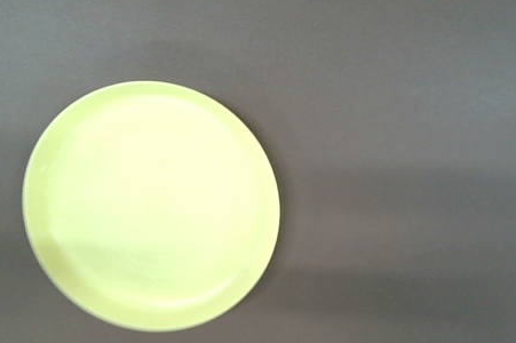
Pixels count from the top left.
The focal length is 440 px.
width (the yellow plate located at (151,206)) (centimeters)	18.8
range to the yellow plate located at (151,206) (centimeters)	33.2
